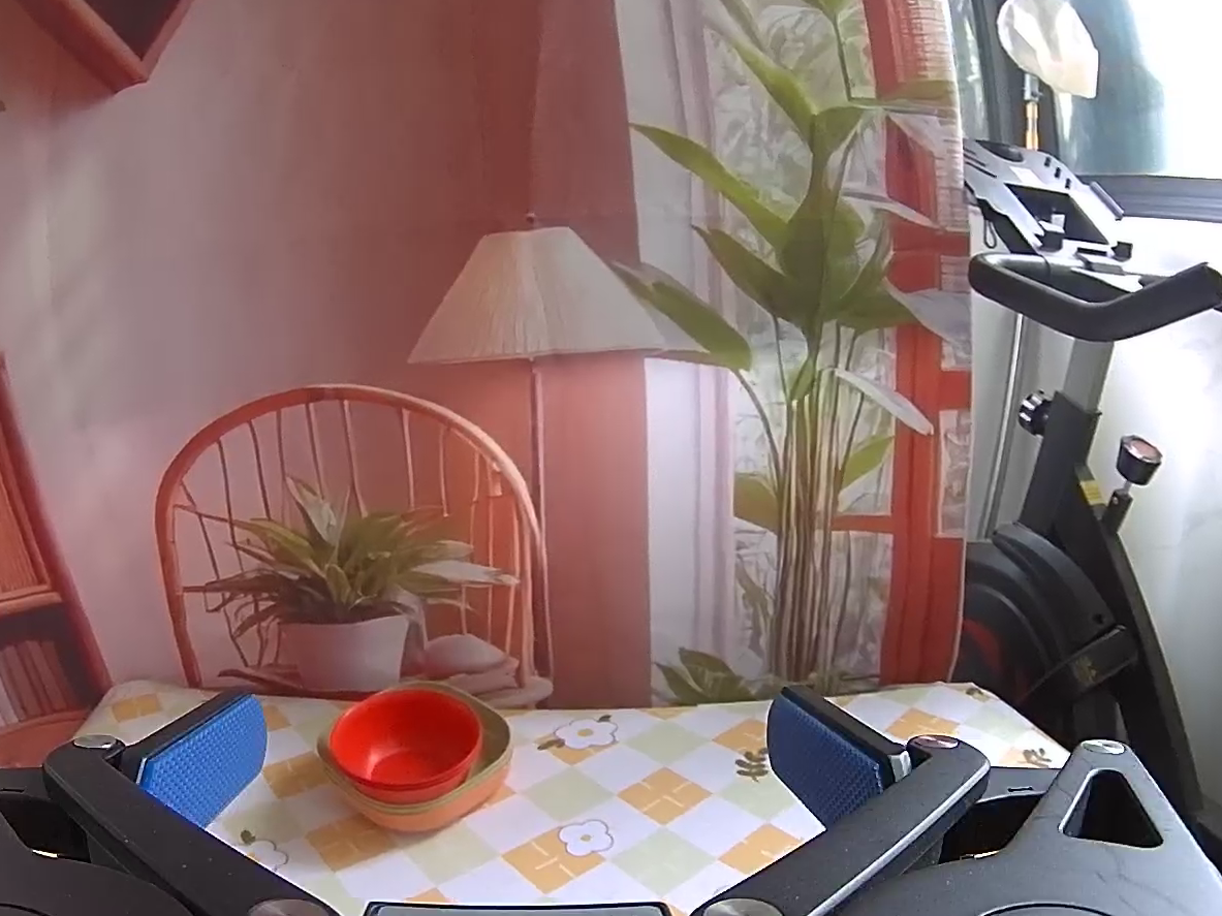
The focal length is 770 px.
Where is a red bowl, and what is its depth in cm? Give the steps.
Location: (400, 744)
Edges: (345, 773), (477, 714)
Size in pixels = √((477 − 345)² + (773 − 714)²) = 145 px
Physical size ≈ 11.9 cm
Distance from the camera = focal length × physical size / size in pixels = 770 × 11.9 / 145 = 63.2 cm
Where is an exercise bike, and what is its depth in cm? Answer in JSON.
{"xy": [1055, 631], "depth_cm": 76.1}
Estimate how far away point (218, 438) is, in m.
0.733
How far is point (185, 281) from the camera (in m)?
0.680
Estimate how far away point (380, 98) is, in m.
0.645
